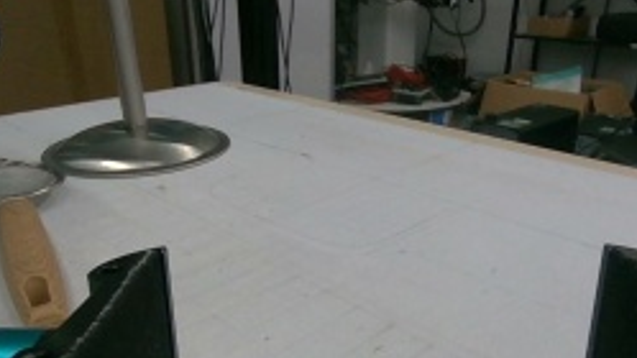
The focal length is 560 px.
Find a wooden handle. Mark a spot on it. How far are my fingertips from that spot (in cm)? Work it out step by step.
Where the fingertips would meet: pixel (367, 300), depth ~ 11.2 cm
Wooden handle: pixel (29, 256), depth ~ 25.1 cm
Ahead = object depth - fingertip depth = 25.1 - 11.2 = 13.9 cm
Right of the fingertips ~ -14.2 cm
Down from the fingertips ~ -1.0 cm
Distance = sqrt(ahead**2 + right**2 + down**2) = sqrt(13.9**2 + (-14.2)**2 + (-1.0)**2) = 19.9 cm
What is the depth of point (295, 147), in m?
0.460
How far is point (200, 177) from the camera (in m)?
0.396
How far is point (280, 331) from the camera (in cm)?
22.7
